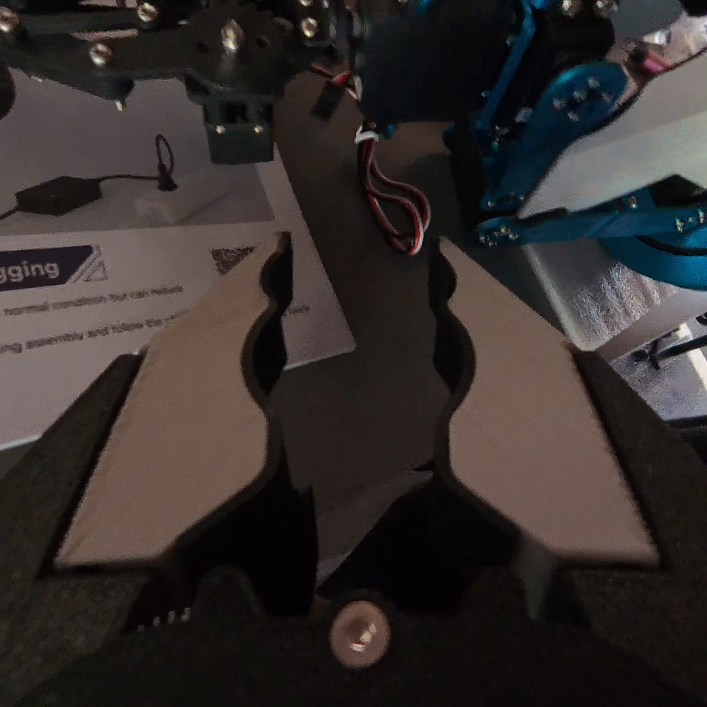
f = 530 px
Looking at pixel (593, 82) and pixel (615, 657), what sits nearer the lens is pixel (615, 657).
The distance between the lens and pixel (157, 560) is 6.6 cm.
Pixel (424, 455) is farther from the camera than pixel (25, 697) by 12.8 cm.
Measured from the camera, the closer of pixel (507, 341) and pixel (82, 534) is pixel (82, 534).
